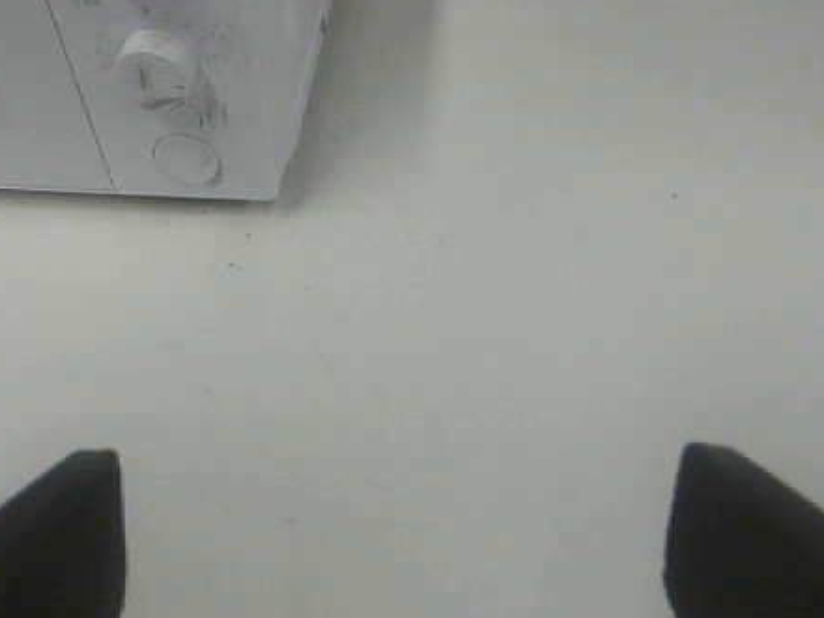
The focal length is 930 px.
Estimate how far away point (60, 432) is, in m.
0.443
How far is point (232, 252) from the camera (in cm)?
51.5
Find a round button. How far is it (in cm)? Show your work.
Position in the image: (189, 159)
Opposite edges: (154, 159), (217, 159)
Span in pixels = 217 - 154 = 63 px
Actual span ≈ 3.5 cm
Distance = focal length * actual span / span in pixels = 930 * 3.5 / 63 = 51.7 cm
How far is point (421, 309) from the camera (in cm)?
48.2
